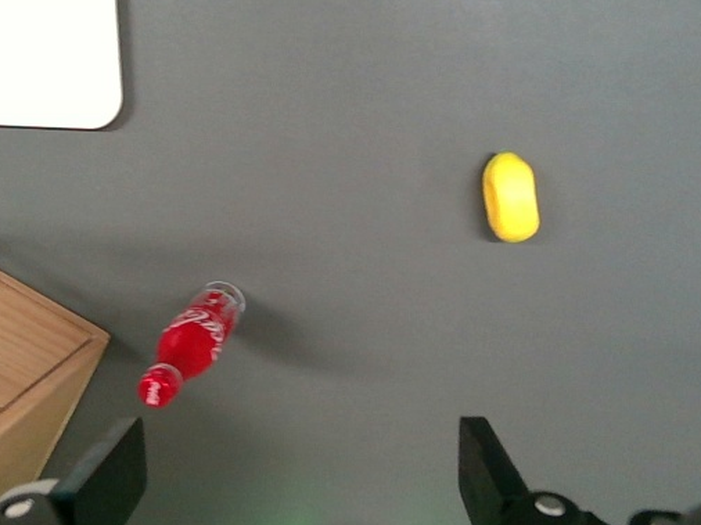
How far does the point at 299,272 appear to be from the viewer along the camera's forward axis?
563mm

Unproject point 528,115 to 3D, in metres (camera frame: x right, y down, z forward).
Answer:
(0.169, -0.140, 0.508)

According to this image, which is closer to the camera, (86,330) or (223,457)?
(86,330)

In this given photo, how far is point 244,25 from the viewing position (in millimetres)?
489

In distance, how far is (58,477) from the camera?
654mm

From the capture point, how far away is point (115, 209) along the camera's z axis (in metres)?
0.549

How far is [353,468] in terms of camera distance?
2.086 feet

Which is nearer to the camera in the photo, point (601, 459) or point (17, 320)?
point (17, 320)

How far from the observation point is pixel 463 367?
1.938ft

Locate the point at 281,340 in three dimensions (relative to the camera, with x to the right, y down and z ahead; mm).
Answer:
(-76, 85, 588)

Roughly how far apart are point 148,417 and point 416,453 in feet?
1.036

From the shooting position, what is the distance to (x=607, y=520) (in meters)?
0.647

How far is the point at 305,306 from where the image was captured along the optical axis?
57.5 centimetres

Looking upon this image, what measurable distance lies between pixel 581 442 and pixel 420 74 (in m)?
0.442

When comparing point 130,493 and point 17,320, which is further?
point 17,320

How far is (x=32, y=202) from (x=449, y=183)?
0.437 meters

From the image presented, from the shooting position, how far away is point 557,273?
0.555 m

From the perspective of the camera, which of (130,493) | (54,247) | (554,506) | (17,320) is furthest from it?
(54,247)

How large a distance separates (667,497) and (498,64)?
1.735ft

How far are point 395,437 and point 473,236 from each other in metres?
0.250

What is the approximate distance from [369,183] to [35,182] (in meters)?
0.350

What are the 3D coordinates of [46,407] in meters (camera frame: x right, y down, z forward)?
(-0.286, 0.137, 0.492)

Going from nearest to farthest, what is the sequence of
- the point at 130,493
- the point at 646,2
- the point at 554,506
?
the point at 554,506
the point at 130,493
the point at 646,2
